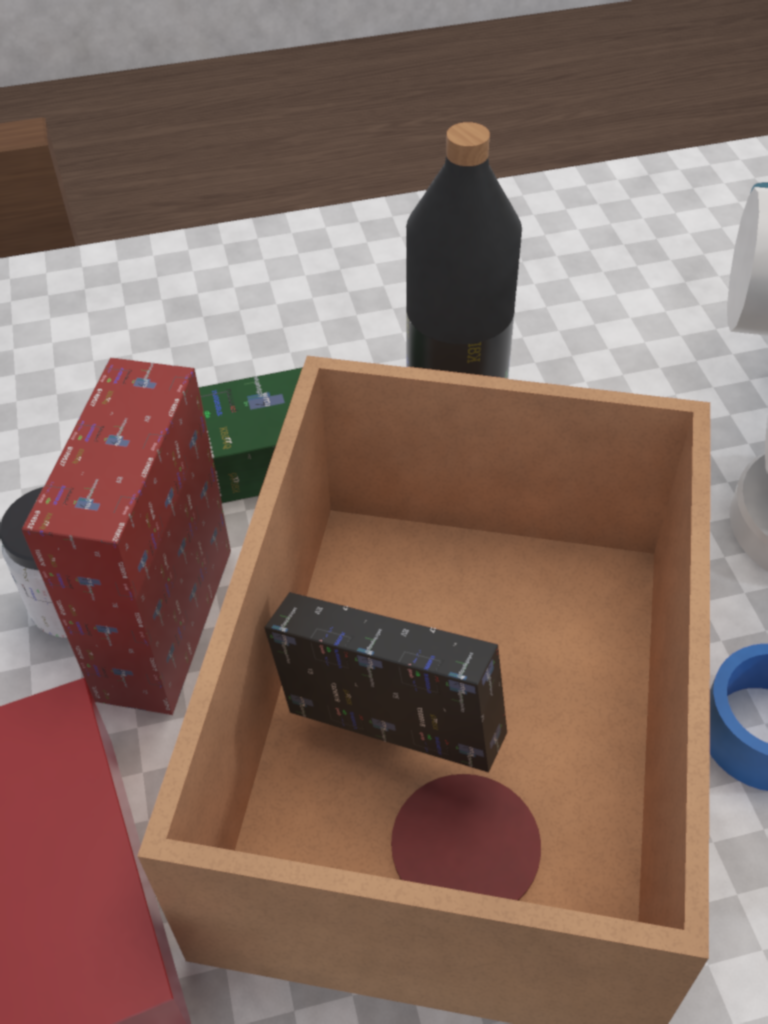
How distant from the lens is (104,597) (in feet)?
2.420

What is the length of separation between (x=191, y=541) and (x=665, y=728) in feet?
1.188

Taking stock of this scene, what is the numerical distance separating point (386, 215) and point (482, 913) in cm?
85.7

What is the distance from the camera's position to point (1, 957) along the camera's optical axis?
0.646 meters

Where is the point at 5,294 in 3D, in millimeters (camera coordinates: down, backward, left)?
(-226, -1170, 394)

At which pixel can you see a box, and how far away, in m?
(390, 679), 0.723 m

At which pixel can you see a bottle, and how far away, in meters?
[462, 264], 0.820 meters

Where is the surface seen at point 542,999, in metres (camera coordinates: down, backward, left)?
(0.286, -0.659, -0.093)

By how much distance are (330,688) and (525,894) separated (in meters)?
0.190

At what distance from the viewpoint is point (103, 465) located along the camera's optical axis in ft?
2.387

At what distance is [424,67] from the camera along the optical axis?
2.729 metres

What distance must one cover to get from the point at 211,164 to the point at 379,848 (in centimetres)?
201.0

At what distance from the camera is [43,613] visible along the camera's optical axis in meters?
0.866

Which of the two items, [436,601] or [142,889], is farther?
[436,601]

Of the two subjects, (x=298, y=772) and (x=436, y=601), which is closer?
(x=298, y=772)

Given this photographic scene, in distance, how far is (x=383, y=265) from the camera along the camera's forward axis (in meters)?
1.190

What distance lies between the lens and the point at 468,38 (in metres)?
2.815

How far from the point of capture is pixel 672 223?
1229 millimetres
